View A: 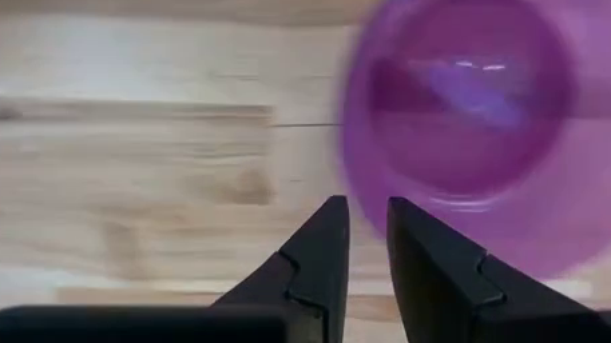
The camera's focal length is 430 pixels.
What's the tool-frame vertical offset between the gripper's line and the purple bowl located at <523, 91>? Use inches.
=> up 0.5
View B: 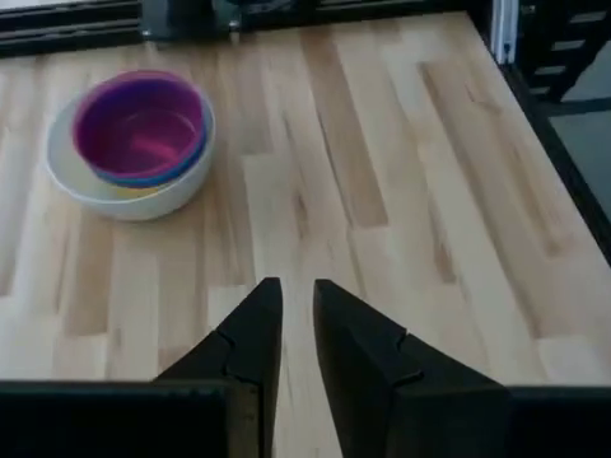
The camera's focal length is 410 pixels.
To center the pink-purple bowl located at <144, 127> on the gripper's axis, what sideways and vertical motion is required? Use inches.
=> left 5.1, then up 0.5
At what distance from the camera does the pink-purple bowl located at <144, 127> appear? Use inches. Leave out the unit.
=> 16.3
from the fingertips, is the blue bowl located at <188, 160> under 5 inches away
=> No.
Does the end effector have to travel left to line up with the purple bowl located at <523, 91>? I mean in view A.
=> No.
